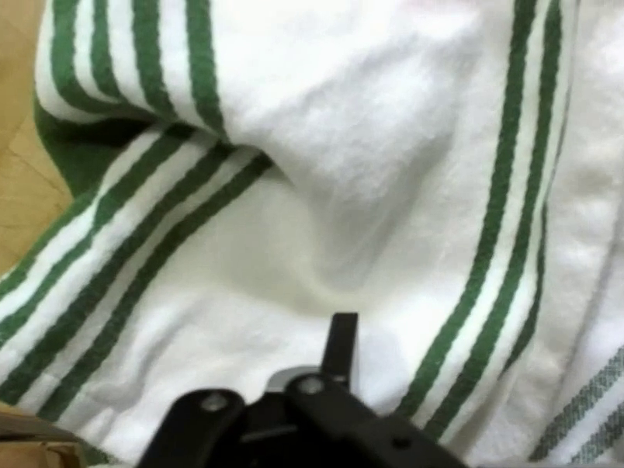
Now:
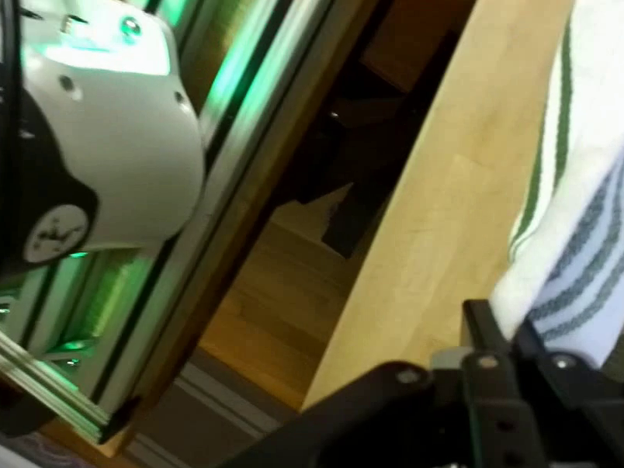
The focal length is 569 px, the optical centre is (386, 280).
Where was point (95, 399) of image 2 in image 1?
out of view
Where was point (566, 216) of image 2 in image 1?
moved
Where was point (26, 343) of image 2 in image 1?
out of view
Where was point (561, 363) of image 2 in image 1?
on the gripper
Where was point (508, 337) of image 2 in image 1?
moved
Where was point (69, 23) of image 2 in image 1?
out of view
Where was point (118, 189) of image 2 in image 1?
out of view
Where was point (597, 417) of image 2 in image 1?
on the gripper
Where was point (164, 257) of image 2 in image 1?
out of view
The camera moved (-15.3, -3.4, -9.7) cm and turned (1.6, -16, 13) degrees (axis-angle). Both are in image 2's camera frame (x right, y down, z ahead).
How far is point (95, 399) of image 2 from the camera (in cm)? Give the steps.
In image 1: out of view, so can't triangulate
Estimated depth ≈ 47.5 cm
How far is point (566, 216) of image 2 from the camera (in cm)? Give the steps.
In image 1: it moved, so can't triangulate
Estimated depth ≈ 14.3 cm
